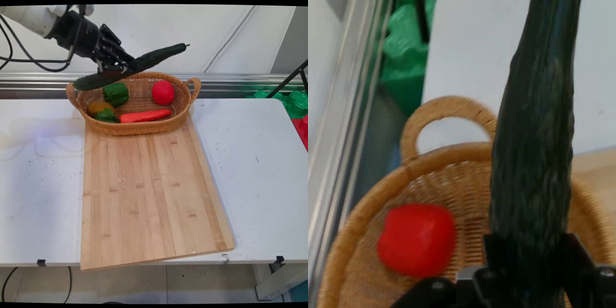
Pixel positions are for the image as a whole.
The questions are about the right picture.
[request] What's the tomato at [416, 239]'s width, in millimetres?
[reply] 72 millimetres
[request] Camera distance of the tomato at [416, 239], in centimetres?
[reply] 41.5 centimetres
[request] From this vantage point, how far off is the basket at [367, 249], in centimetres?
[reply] 46.6 centimetres
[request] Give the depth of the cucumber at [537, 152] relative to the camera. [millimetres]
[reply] 161 millimetres
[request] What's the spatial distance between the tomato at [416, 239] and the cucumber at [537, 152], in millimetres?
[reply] 268 millimetres
